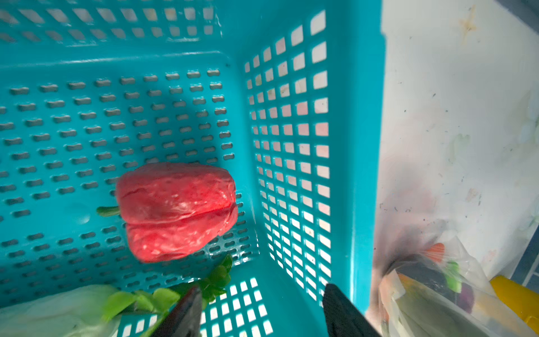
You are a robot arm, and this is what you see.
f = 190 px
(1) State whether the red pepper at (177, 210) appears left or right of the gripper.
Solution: left
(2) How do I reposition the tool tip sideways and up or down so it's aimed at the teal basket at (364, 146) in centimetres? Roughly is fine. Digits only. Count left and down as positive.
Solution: (-5, -6)
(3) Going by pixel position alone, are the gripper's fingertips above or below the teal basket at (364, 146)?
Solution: below
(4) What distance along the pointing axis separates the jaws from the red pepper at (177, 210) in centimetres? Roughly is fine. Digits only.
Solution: 4
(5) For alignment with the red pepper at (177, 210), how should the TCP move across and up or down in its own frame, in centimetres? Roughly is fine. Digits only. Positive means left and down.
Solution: (5, -2)
